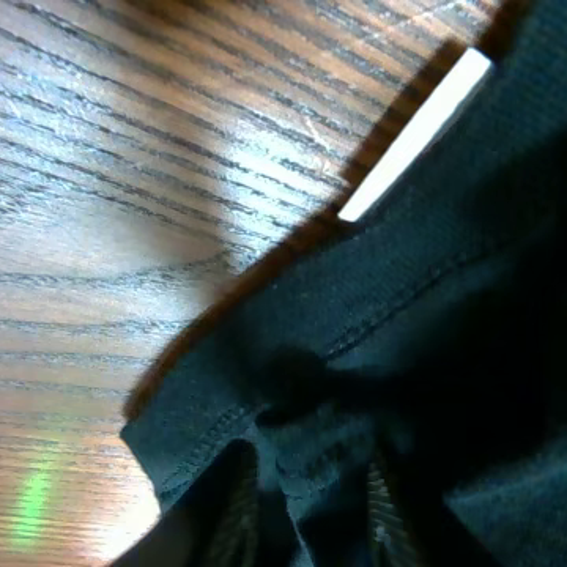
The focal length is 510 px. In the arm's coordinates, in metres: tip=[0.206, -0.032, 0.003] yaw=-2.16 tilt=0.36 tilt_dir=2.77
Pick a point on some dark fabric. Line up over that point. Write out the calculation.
Dark fabric: at (547, 333)
Going straight down, the gripper lands at: (310, 441)
Offset right in the image ≈ 0.039 m
Offset up in the image ≈ 0.026 m
Image right, in the arm's axes = (cos(yaw), sin(yaw)) = (cos(-2.16), sin(-2.16)) = (-0.556, -0.831)
Image up, in the arm's axes = (-sin(yaw), cos(yaw)) = (0.831, -0.556)
Move = offset right × image right + offset up × image up = 0.039 × (-0.556, -0.831) + 0.026 × (0.831, -0.556) = (0.000, -0.047) m
Goal = tip + move = (0.206, -0.032) + (0.000, -0.047) = (0.206, -0.079) m
Distance to move = √(0.000² + (-0.047)²) = 0.047 m
Lined up before moving (within 0.02 m)? 0.047 ≥ 0.02, so no
